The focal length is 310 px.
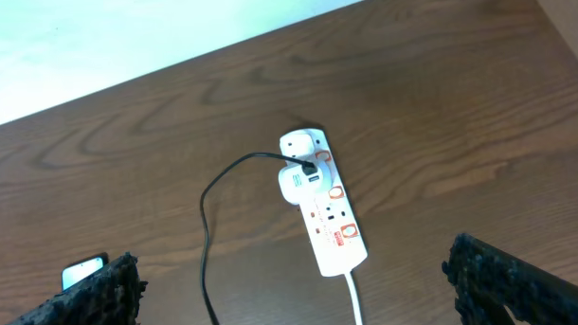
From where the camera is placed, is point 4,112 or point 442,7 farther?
point 4,112

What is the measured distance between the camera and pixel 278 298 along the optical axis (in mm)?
423

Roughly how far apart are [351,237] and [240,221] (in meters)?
0.164

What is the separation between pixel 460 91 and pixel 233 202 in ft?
1.263

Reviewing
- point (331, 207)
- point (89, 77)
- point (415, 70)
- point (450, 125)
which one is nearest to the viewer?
point (331, 207)

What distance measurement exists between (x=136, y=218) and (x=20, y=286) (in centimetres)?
21.7

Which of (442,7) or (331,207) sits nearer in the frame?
(331,207)

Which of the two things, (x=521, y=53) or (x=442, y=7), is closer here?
(x=521, y=53)

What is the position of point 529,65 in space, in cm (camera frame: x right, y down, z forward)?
(36.2, -14.6, 46.5)

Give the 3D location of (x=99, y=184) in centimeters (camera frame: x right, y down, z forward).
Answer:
(-32.3, 3.7, 51.3)

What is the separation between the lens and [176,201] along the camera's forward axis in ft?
1.590

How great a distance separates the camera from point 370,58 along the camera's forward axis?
0.508 meters

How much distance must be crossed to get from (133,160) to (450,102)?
520 mm

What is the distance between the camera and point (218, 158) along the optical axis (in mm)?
495

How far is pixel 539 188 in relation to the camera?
414 mm

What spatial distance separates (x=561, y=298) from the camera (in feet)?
0.194

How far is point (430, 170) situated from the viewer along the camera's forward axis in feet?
1.456

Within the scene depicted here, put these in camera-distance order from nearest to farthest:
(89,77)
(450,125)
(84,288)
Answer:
(84,288), (450,125), (89,77)

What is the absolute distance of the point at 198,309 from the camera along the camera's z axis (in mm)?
434

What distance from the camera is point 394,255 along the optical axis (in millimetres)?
417

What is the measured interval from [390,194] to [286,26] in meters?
0.344

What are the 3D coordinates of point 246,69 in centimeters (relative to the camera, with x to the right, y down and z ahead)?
(-7.4, -16.2, 53.4)

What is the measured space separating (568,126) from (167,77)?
24.88 inches
